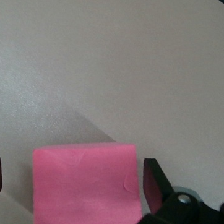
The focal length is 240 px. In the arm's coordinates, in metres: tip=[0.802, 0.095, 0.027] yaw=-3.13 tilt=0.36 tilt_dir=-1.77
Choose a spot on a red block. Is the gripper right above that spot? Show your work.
Red block: at (85, 184)
Spot straight below the gripper: (72, 172)
Gap right in the image ≈ 0.007 m
Gap up in the image ≈ -0.003 m
Image right, in the arm's axes = (cos(yaw), sin(yaw)) = (cos(-3.13), sin(-3.13)) = (-1.000, -0.012)
Image up, in the arm's axes = (-sin(yaw), cos(yaw)) = (0.012, -1.000)
Move = gap right * image right + gap up * image up = 0.007 * (-1.000, -0.012) + (-0.003) * (0.012, -1.000) = (-0.007, 0.003) m
Target = tip + move = (0.802, 0.095) + (-0.007, 0.003) = (0.795, 0.098) m
Distance to move = sqrt((-0.007)^2 + 0.003^2) = 0.008 m
Lined up (within 0.02 m)? 0.008 < 0.02, so yes
